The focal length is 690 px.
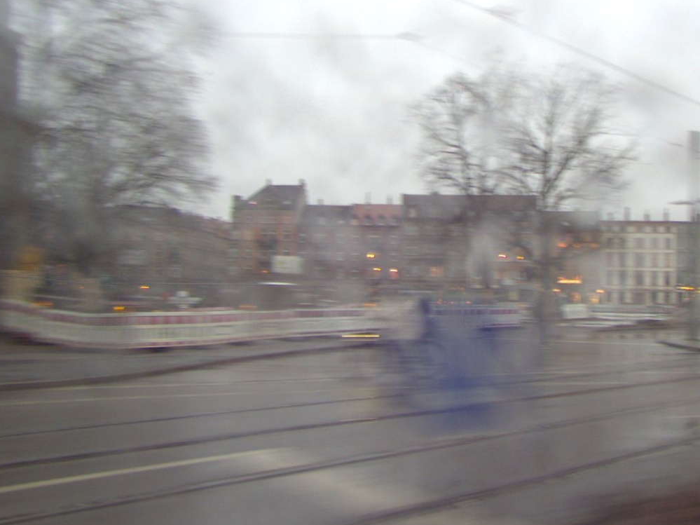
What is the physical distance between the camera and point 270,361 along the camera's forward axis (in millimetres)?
24390

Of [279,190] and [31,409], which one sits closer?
[31,409]

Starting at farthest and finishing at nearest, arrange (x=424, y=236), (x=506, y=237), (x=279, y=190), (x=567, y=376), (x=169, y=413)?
(x=279, y=190) → (x=169, y=413) → (x=424, y=236) → (x=506, y=237) → (x=567, y=376)

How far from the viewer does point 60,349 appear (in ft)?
74.2

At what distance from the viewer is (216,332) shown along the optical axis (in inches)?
875

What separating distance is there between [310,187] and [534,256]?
23055mm

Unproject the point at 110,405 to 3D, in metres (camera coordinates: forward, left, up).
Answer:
(19.96, 6.68, -3.88)

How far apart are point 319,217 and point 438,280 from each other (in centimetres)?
2300

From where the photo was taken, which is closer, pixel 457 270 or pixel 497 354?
pixel 497 354

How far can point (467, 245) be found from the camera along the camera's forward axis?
297 centimetres

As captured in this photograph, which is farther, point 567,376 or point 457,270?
point 457,270

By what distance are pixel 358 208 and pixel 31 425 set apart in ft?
44.2

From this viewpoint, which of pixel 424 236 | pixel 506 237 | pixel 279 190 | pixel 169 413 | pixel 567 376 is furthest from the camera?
pixel 279 190

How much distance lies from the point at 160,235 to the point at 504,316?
62.8 ft

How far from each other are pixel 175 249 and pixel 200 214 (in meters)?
1.28

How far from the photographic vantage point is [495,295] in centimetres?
287

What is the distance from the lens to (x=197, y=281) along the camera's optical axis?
2138 cm

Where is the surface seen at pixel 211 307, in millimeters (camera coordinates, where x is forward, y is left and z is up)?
(22212, 4294, -1378)

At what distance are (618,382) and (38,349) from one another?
22589mm

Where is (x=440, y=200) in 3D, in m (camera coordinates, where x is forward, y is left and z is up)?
(2.94, -0.39, 0.25)

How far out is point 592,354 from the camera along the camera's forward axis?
107 inches

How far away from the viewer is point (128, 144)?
3708 centimetres

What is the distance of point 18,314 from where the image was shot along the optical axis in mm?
23042
